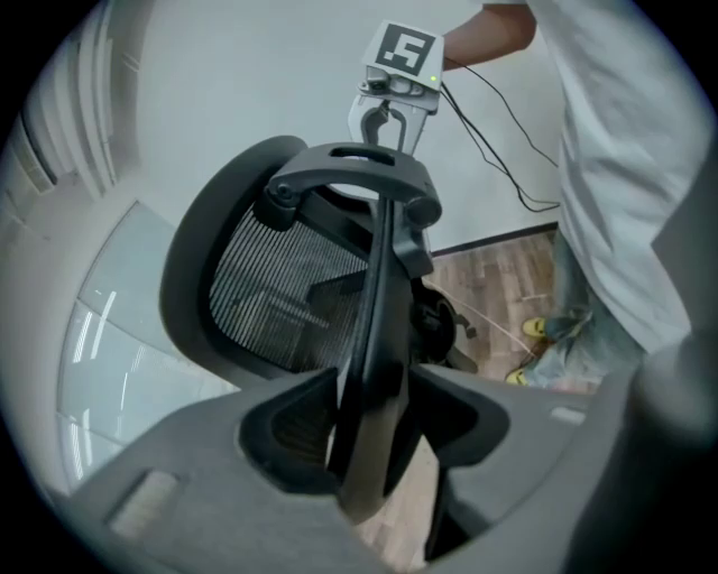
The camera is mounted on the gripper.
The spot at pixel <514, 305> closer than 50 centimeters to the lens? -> No.
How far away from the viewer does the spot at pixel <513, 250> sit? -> Around 87.7 centimeters.
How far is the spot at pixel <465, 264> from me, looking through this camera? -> Around 106.4 centimeters.
